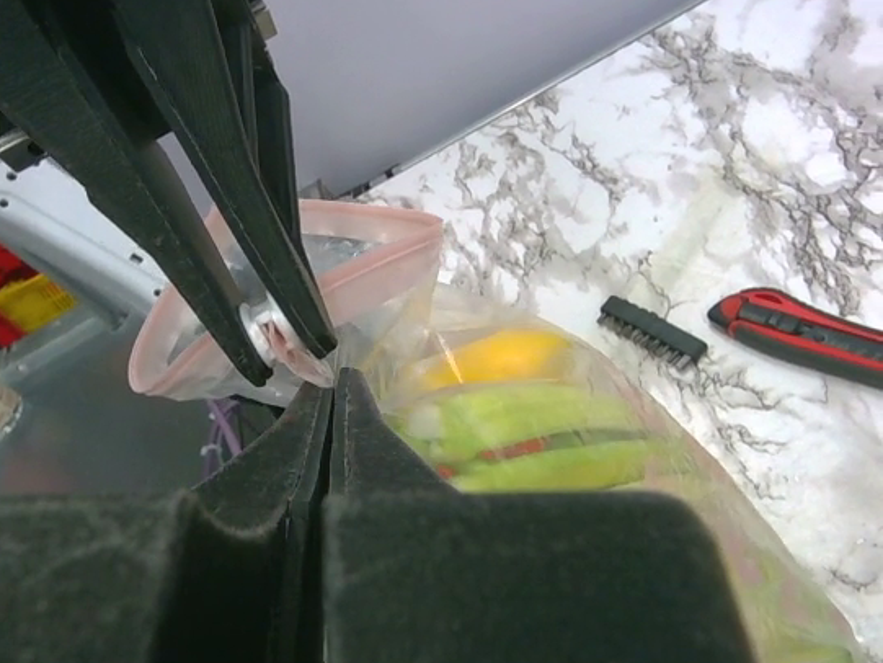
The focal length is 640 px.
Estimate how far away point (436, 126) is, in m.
0.727
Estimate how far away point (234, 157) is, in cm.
12.2
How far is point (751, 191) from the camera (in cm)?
47.3
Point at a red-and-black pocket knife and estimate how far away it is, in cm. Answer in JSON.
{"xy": [764, 319], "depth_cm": 39.7}
